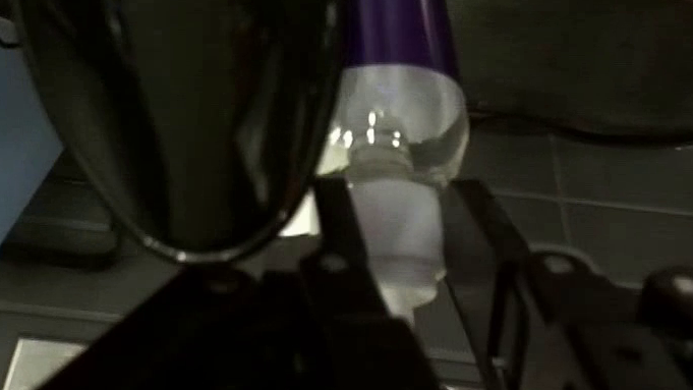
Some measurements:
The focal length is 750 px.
Operator: If you measured from the camera, would pixel (568, 335) or pixel (23, 329) be closer?
Robot: Pixel (568, 335)
Operator: Range to the shiny dark spoon seen at (178, 39)?
Robot: 0.103 metres
Operator: What's the z-distance of pixel (429, 244) from the camera?
Robot: 0.164 metres
Operator: Report the depth value at pixel (546, 196).
Robot: 0.426 metres
Operator: Judge whether pixel (687, 73) lies more than 0.26 metres away from the camera. Yes or no?
Robot: Yes
Operator: Is it pixel (561, 316) or pixel (515, 300) that's closer to the camera?
Robot: Pixel (561, 316)
Operator: What's the distance between the shiny dark spoon seen at (178, 39) and pixel (546, 196)?
Robot: 0.350 metres
